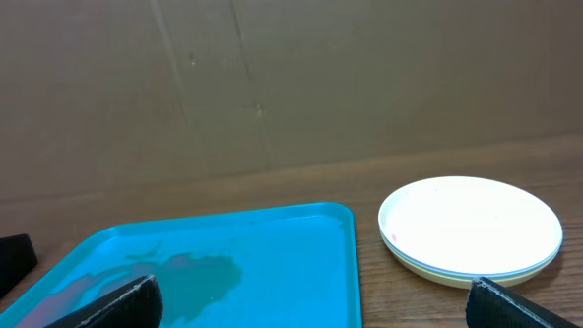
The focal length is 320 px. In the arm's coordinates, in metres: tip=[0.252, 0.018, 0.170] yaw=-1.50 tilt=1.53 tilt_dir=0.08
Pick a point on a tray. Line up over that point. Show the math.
Tray: pixel (254, 269)
Where the gripper would land: below the picture
Offset right in the picture ~ -0.102 m
Offset up in the picture ~ 0.223 m
Picture right, in the arm's axes = (cos(yaw), sin(yaw)) = (cos(-1.50), sin(-1.50)) = (0.071, -0.997)
Picture up, in the arm's axes = (-sin(yaw), cos(yaw)) = (0.997, 0.071)
Move = offset right * picture right + offset up * picture up = -0.102 * (0.071, -0.997) + 0.223 * (0.997, 0.071) = (0.215, 0.118) m
Target = tip + move = (0.252, 0.018) + (0.215, 0.118) = (0.467, 0.136) m
Length of the move = sqrt(0.215**2 + 0.118**2) = 0.245 m
Lined up to begin with (within 0.02 m)? 0.245 >= 0.02, so no
